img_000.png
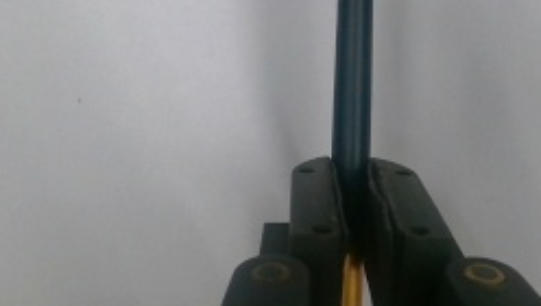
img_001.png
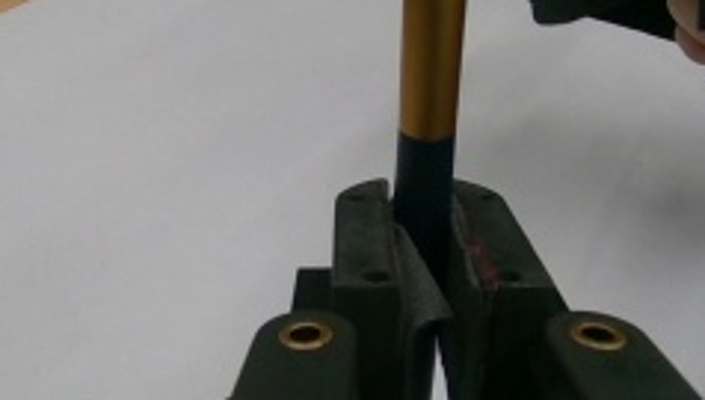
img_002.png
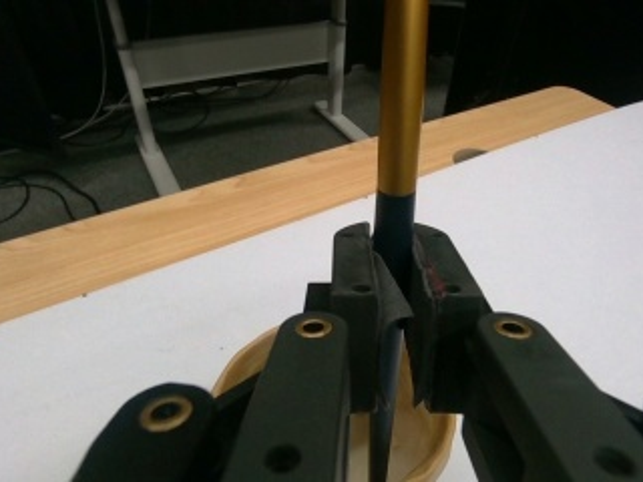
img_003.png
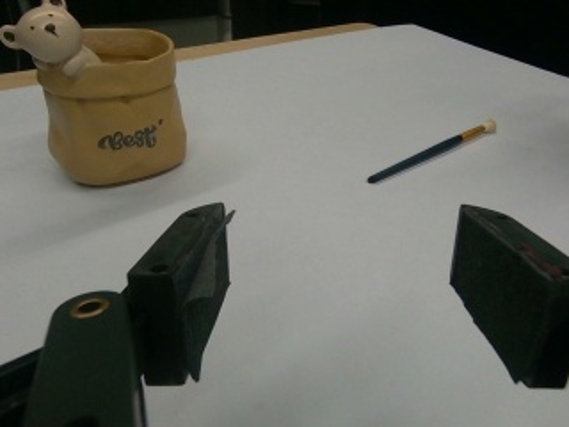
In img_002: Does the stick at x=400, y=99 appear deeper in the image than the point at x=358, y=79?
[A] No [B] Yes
A

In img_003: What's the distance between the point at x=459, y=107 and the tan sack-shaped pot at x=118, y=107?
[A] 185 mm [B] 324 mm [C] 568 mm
B

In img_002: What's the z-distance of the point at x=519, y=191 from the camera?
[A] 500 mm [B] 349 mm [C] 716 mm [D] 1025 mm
B

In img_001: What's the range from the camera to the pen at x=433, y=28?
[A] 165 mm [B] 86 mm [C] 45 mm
B

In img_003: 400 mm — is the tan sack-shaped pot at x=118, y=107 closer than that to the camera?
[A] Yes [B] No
A

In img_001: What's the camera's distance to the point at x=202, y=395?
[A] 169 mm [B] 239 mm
B

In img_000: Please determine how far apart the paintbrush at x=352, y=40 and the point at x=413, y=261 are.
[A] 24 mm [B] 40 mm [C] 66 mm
B

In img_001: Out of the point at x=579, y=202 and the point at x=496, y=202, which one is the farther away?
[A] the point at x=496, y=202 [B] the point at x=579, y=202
B

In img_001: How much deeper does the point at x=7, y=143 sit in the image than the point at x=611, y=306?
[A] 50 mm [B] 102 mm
A

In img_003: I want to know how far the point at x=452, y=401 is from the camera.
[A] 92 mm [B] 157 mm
B

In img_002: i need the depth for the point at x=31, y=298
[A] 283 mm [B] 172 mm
A

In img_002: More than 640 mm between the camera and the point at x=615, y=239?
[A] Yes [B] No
B

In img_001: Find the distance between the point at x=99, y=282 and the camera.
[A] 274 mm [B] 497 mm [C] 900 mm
A

